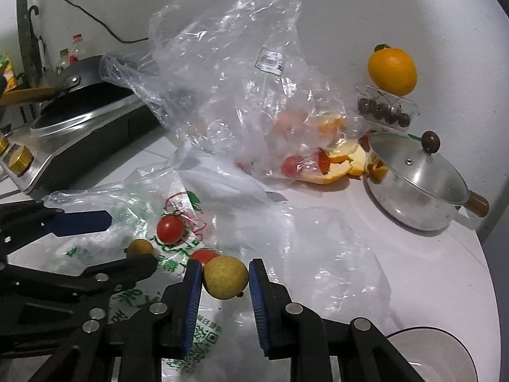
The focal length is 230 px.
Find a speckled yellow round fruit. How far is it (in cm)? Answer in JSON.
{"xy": [225, 273], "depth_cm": 10.9}
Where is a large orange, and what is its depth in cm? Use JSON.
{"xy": [390, 68], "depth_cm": 24.6}
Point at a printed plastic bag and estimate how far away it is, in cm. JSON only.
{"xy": [225, 76], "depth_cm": 23.3}
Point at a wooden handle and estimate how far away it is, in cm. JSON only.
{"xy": [44, 93], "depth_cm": 27.4}
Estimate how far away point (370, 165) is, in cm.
24.9
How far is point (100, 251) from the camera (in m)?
0.206
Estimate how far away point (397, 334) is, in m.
0.105
